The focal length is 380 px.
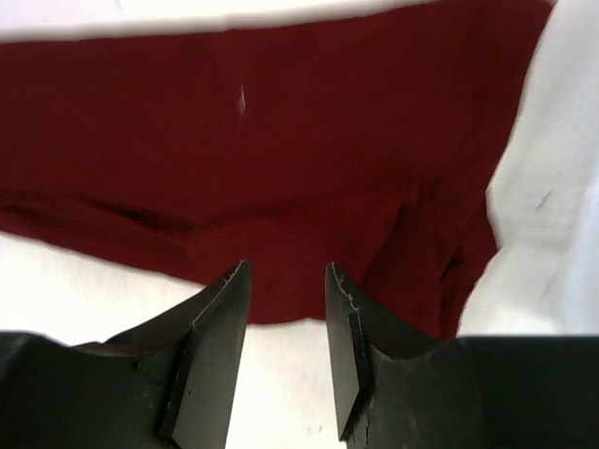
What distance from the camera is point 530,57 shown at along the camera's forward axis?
0.811 feet

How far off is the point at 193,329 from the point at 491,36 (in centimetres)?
27.0

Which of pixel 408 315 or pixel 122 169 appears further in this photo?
pixel 122 169

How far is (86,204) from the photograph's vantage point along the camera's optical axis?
38.3 cm

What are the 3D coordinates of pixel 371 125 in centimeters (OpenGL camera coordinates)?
(5.4, 7.4, -28.3)

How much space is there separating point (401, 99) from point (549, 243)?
0.479 feet

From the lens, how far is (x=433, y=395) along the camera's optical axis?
0.126 ft

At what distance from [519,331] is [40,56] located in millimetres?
505

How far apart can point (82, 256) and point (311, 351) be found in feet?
0.863

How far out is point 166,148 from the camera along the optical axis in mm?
343

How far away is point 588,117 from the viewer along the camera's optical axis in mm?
243

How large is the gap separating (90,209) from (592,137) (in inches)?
16.91

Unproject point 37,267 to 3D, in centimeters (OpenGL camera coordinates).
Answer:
(-29.8, -4.9, -42.6)

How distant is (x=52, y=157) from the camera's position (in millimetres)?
394

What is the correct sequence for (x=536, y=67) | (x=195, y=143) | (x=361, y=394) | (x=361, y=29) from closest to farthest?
(x=361, y=394), (x=536, y=67), (x=361, y=29), (x=195, y=143)

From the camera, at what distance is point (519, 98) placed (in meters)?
0.253

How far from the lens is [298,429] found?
1.113 ft

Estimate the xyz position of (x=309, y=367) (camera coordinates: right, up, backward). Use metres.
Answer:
(0.009, -0.126, -0.329)

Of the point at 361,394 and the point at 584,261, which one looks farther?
the point at 584,261

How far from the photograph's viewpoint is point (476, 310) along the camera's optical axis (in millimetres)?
279

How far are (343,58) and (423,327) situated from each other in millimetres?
211

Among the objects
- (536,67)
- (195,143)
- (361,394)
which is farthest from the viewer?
(195,143)
